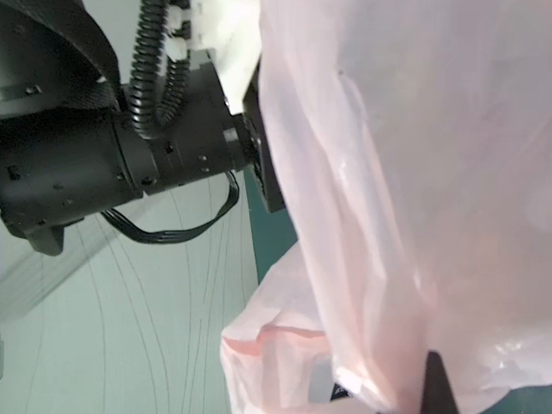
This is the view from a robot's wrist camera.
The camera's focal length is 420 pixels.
- depth from camera for point (x=458, y=388)
Use mm.
- 95 mm, roughly.
- Need depth of point (x=35, y=170) from the camera. Use mm.
- Close to 230 mm.
- Which one is more distant from the lens: point (x=146, y=365) or point (x=171, y=15)?
- Point (x=146, y=365), I'd say.
- What is the distance between the camera and point (x=84, y=50) in mm?
- Looks like 204 mm.
- From the camera's viewpoint, is point (x=205, y=358) closer in than point (x=49, y=228)?
- No.
- Taking depth into account, what's the distance between point (x=49, y=228) and point (x=171, y=15) in mm?
- Roughly 118 mm in a straight line.
- Calculate the distance from point (x=35, y=170) to point (x=205, y=358). Use mm.
- Just about 604 mm.
